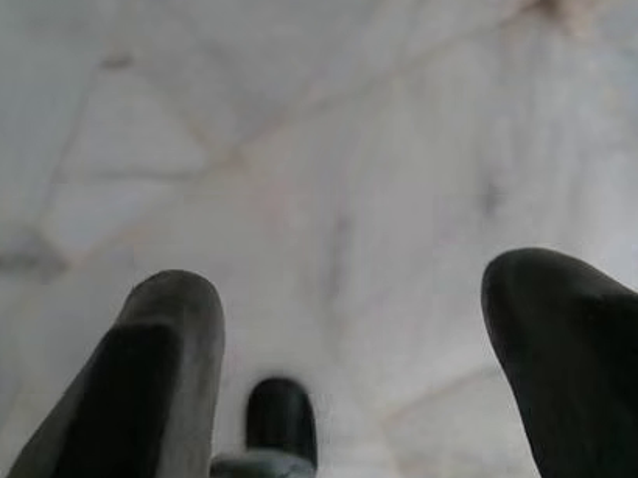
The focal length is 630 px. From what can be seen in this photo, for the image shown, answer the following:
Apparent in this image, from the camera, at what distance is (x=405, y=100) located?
26.48 inches

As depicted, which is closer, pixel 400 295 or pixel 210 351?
pixel 210 351

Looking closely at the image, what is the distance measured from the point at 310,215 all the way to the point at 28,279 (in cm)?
30.8

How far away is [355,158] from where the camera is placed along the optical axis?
665mm

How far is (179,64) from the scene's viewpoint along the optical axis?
676 mm

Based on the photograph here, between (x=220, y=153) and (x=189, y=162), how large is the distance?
34mm

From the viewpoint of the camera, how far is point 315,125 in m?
0.67

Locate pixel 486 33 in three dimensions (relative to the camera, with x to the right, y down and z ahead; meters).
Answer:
(0.175, -0.216, 0.681)

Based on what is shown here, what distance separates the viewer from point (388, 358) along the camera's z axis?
2.112 feet

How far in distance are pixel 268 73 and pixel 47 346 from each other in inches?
14.63

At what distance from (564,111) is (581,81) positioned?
1.43 inches

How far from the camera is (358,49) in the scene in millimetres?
677

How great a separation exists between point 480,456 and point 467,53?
0.42m

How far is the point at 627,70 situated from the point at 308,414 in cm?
48.8

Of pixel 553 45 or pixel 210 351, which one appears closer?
pixel 210 351

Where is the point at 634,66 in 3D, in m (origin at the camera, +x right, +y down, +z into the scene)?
(0.328, -0.180, 0.680)

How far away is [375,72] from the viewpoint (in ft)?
2.21

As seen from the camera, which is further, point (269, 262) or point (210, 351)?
point (269, 262)

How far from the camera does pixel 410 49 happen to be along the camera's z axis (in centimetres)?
67.8

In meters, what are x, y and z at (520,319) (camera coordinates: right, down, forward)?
(0.029, 0.012, 0.091)

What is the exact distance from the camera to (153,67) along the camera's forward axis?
67.7 centimetres
